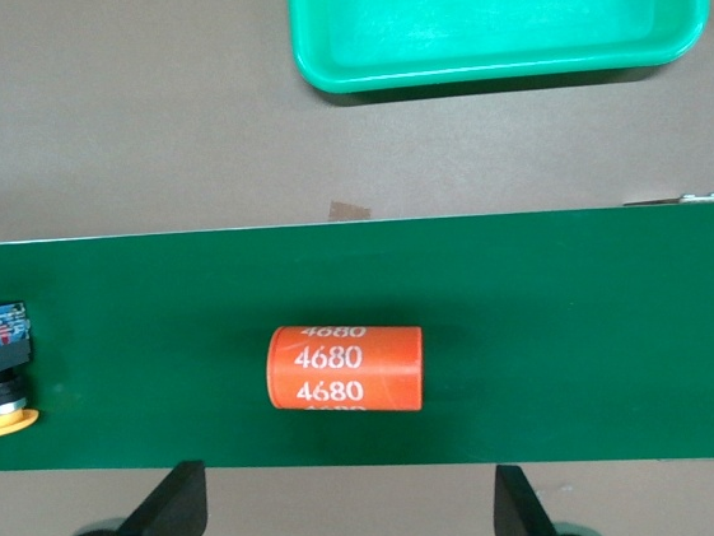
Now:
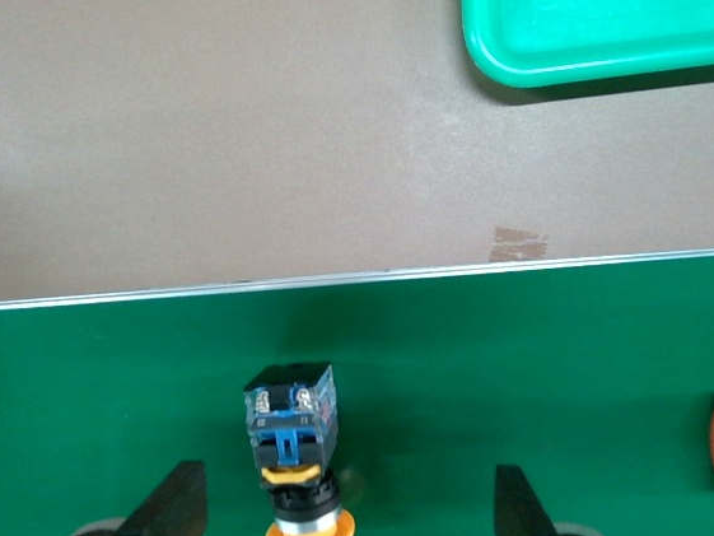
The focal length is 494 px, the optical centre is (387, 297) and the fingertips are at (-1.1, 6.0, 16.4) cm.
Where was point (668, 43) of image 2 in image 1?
[451, 63]
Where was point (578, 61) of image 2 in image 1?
[382, 74]
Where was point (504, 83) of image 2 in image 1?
[322, 90]
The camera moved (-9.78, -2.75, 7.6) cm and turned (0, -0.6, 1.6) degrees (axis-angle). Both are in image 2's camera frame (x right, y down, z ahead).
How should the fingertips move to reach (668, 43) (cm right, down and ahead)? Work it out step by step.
In image 1: (451, 63)
Lens distortion: small
Without the rotation = (451, 63) rotated by (0, 0.6, -1.6) degrees = (450, 61)
Shift in x = 450 − 668 = -218 px
Pixels from centre = 450 − 387 = 63 px
Depth = (focal length × move right − pixels from centre × move ahead) ÷ shift = (494 × (-9.78) − 63 × 7.6) ÷ (-218) = (-4831.32 − 478.8) ÷ (-218) = -5310.12 ÷ (-218) = 24.4 cm
Right of the camera ≈ 14.1 cm
Down from the camera ≈ -12.7 cm
From the fingertips = (right, down, depth) − fingertips = (14.1, -12.7, 24.4) − (-1.1, 6.0, 16.4) = (15.2, -18.7, 8.0) cm
Would closing now pinch that exact spot? no
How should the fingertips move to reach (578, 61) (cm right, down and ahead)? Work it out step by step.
In image 1: (382, 74)
Lens distortion: small
Without the rotation = (382, 74) rotated by (0, 0.6, -1.6) degrees = (381, 74)
Shift in x = 381 − 578 = -197 px
Pixels from centre = 381 − 387 = -6 px
Depth = (focal length × move right − pixels from centre × move ahead) ÷ shift = (494 × (-9.78) − (-6) × 7.6) ÷ (-197) = (-4831.32 − (-45.6)) ÷ (-197) = -4785.72 ÷ (-197) = 24.3 cm
Right of the camera = (x − centre x) × depth ÷ focal length = (578 − 387) × 24.3 ÷ 494 = 9.4 cm
Down from the camera = (y − centre y) × depth ÷ focal length = (61 − 297) × 24.3 ÷ 494 = -11.6 cm
From the fingertips = (right, down, depth) − fingertips = (9.4, -11.6, 24.3) − (-1.1, 6.0, 16.4) = (10.5, -17.6, 7.9) cm
Would closing now pinch that exact spot? no
